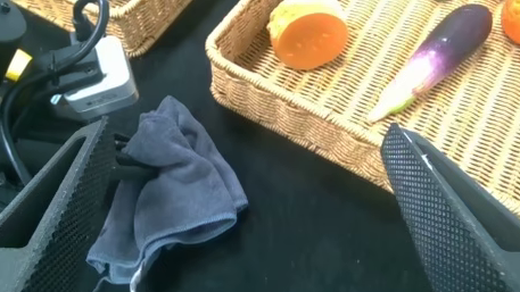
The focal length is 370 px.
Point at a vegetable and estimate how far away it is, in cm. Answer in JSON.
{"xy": [462, 32], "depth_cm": 35.8}
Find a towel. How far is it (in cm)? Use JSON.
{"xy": [179, 208], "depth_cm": 31.5}
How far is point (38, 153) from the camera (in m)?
0.252
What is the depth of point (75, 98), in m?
0.229
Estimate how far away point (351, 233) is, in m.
0.324
